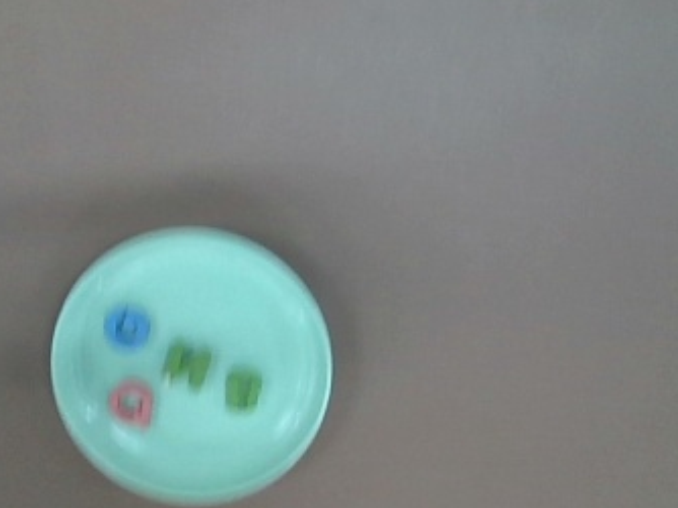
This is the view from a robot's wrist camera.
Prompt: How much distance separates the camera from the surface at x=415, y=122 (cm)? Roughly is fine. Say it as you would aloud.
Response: Fifty-five centimetres

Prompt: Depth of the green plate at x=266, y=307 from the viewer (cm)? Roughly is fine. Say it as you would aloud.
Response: Fifty-six centimetres

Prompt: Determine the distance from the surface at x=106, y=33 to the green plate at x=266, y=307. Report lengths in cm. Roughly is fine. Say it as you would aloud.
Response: Twenty-two centimetres

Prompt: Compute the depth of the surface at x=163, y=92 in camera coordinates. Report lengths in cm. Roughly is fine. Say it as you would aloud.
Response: Fifty-four centimetres

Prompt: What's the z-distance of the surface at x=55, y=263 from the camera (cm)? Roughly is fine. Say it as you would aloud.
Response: Fifty-five centimetres

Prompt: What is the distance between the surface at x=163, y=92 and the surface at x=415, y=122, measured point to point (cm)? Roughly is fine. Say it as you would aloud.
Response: Seventeen centimetres

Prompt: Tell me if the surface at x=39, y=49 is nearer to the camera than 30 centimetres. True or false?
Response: False

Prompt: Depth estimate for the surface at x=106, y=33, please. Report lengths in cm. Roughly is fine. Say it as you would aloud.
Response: Fifty-three centimetres

